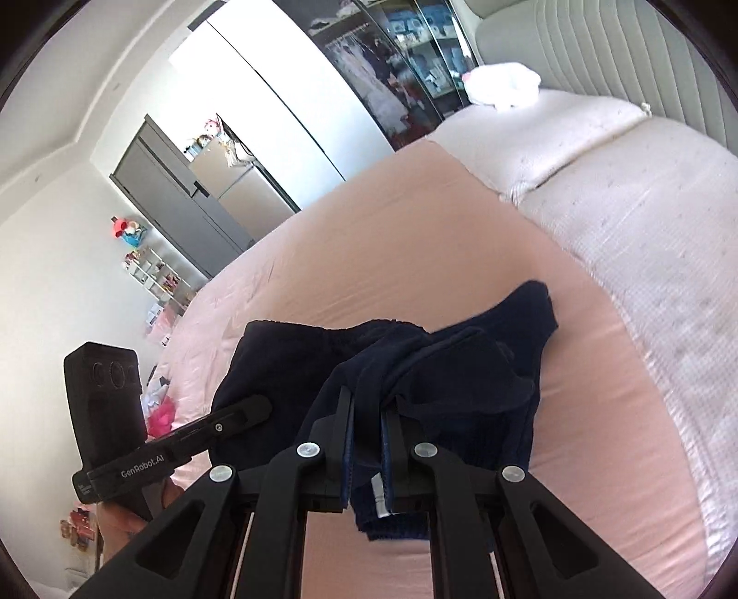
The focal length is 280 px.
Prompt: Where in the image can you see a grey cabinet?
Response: (185,203)

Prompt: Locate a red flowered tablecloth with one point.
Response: There isn't a red flowered tablecloth in this view.

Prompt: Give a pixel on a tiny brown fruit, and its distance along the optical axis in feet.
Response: I can't answer that: there isn't a tiny brown fruit in the photo.

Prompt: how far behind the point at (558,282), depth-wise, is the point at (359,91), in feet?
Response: 3.6 feet farther.

